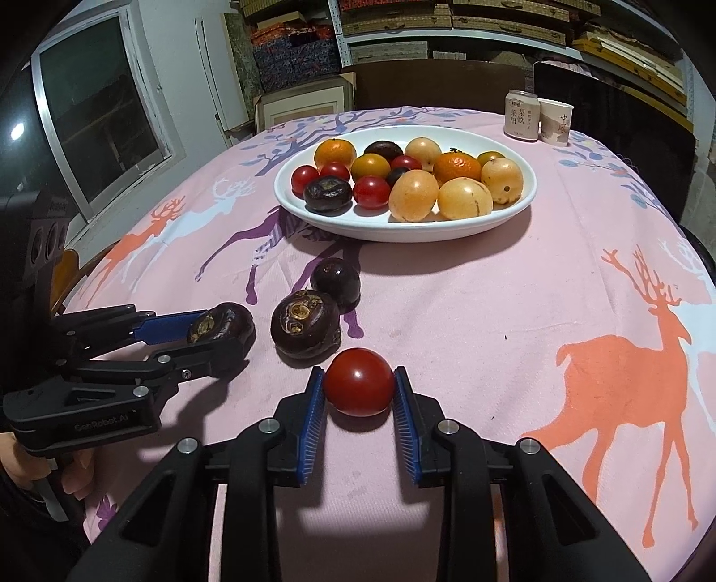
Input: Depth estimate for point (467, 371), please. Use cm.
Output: Around 13.2 cm
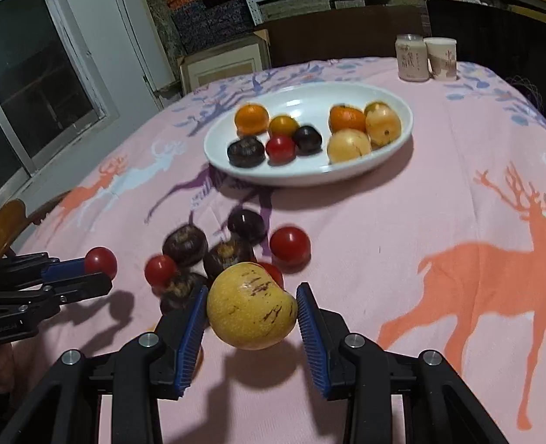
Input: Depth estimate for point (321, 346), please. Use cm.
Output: Around 7.9 cm
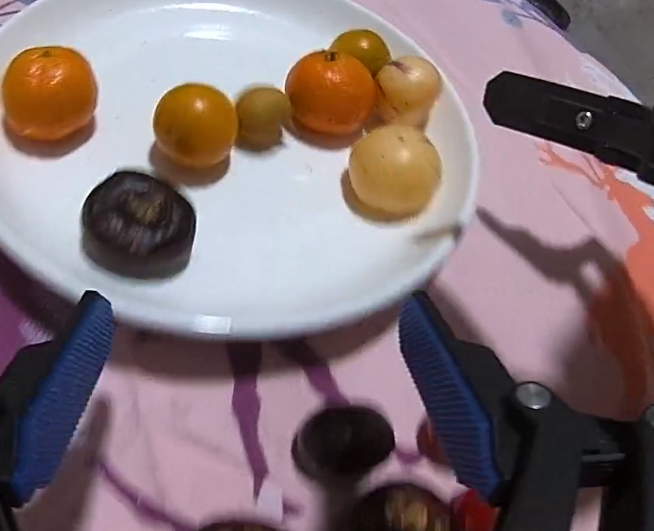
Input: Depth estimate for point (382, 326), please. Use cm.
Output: Around 20.2 cm
